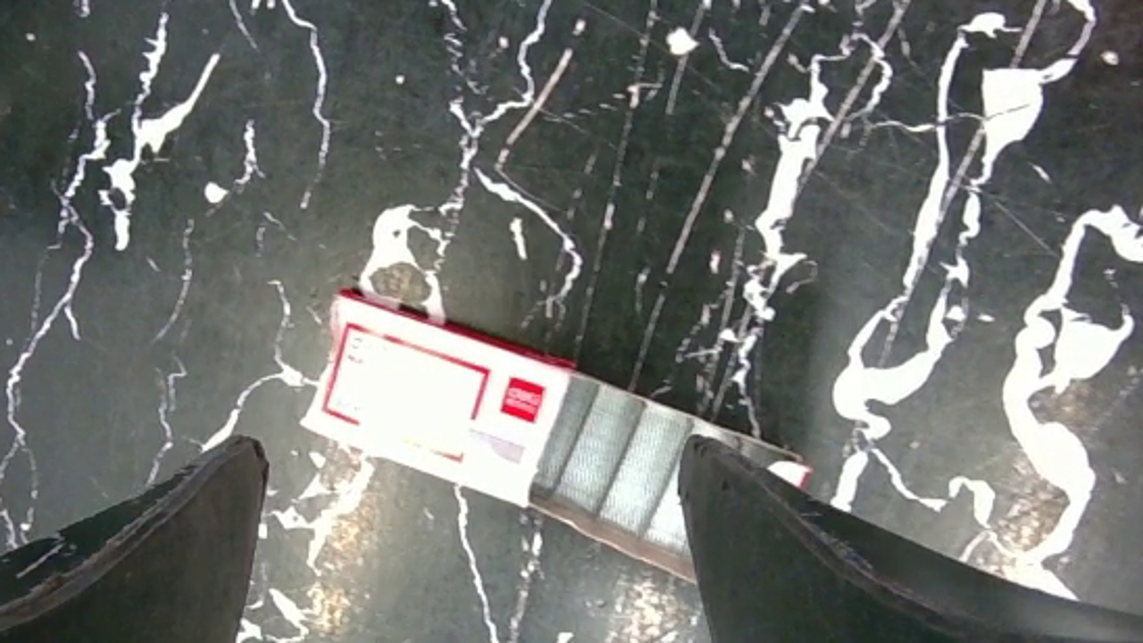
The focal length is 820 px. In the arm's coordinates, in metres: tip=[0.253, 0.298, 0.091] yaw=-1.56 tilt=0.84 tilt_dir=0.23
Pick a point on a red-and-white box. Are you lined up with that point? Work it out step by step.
Red-and-white box: at (449, 401)
Going straight down, the gripper lands at: (538, 417)
Gap right in the image ≈ -0.024 m
Gap up in the image ≈ 0.003 m
Image right, in the arm's axes = (cos(yaw), sin(yaw)) = (cos(-1.56), sin(-1.56)) = (0.011, -1.000)
Image up, in the arm's axes = (-sin(yaw), cos(yaw)) = (1.000, 0.011)
Move = gap right × image right + gap up × image up = -0.024 × (0.011, -1.000) + 0.003 × (1.000, 0.011) = (0.003, 0.024) m
Target = tip + move = (0.253, 0.298) + (0.003, 0.024) = (0.256, 0.322) m
Distance to move = √(0.003² + 0.024²) = 0.024 m
Lined up (within 0.02 m)? 0.024 ≥ 0.02, so no
